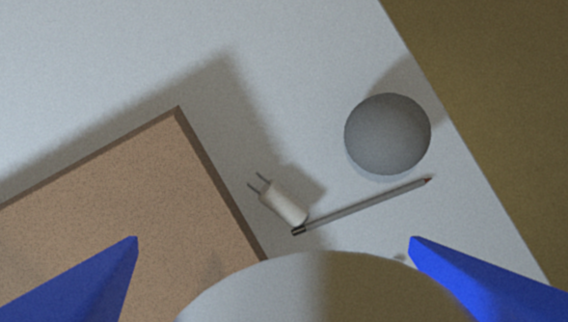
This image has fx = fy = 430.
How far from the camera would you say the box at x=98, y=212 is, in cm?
31.9 centimeters or so.

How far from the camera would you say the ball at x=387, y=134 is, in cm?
32.6 centimeters or so.

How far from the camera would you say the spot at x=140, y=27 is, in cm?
33.6 centimeters or so.

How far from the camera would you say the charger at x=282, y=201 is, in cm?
37.1 centimeters or so.

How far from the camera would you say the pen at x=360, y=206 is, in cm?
40.2 centimeters or so.

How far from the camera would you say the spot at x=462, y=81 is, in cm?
127.3 centimeters or so.

